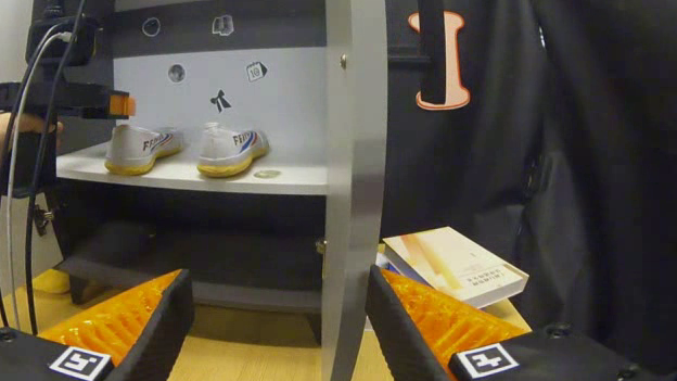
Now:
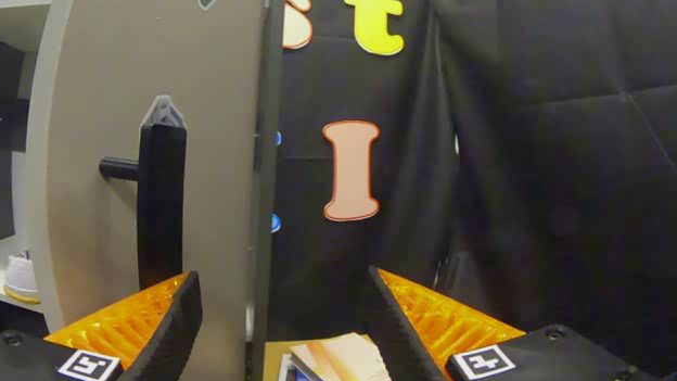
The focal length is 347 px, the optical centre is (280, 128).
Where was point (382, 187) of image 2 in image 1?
[471, 75]
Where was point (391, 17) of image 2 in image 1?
out of view
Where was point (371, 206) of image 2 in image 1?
[462, 95]
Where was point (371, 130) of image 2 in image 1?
[456, 20]
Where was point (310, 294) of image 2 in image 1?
[409, 191]
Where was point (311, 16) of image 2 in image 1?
out of view
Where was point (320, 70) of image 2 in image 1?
out of view
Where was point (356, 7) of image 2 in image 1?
out of view
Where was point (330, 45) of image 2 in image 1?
out of view
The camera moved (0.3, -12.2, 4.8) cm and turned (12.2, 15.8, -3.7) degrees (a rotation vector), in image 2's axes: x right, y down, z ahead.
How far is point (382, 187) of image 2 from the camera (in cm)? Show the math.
Same point in image 1: (471, 75)
Lens distortion: too large to triangulate
Depth: about 96.1 cm
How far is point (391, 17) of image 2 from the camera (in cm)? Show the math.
Same point in image 1: out of view, so can't triangulate
Depth: about 103.9 cm
